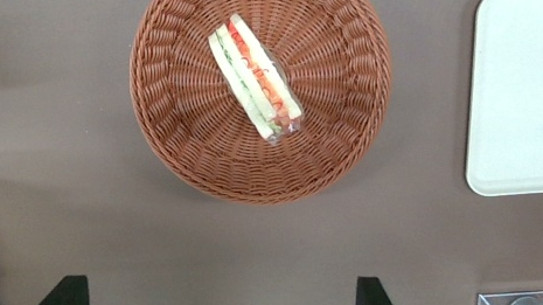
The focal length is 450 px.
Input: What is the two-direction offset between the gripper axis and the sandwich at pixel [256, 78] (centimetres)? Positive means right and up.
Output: 1.0, 6.2
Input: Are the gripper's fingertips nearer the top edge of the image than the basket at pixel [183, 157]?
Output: no
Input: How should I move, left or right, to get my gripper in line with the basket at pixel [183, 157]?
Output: left
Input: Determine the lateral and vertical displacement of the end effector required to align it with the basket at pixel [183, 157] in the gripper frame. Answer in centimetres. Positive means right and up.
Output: -7.8, -3.4
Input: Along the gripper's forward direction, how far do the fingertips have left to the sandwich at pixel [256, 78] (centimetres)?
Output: 32.0
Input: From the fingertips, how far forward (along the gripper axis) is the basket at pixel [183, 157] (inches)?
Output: 15.1
